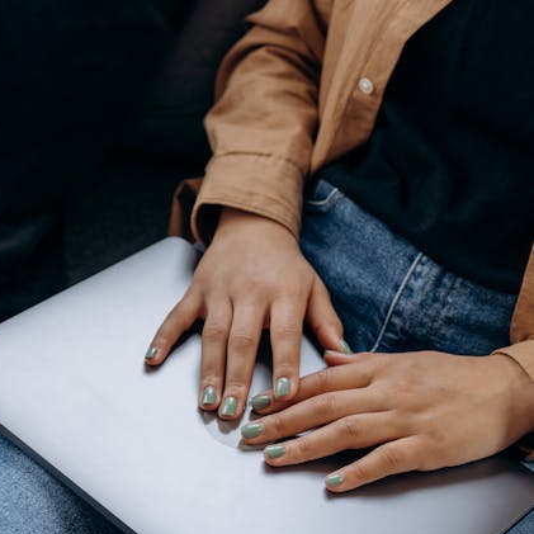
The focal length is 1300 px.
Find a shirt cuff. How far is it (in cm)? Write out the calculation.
Position in the image: (249, 190)
Edge pixels: (195, 201), (302, 183)
Apparent size = √((302 − 195)² + (201 − 183)²) = 109 px
Physical size ≈ 9.5 cm
Depth = focal length × physical size ÷ apparent size = 1300 × 9.5 ÷ 109 = 113.3 cm
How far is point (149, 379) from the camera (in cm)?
97.5
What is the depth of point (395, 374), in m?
0.980
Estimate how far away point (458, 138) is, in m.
1.050
